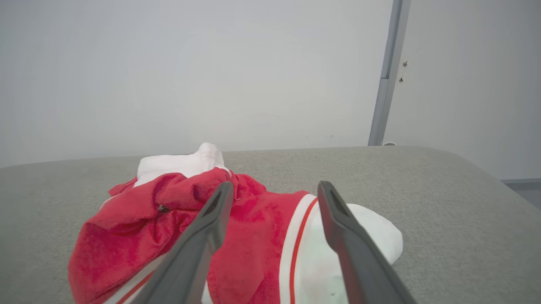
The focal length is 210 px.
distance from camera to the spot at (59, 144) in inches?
22.3 inches

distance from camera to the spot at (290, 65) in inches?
19.2 inches

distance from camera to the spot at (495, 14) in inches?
18.7 inches

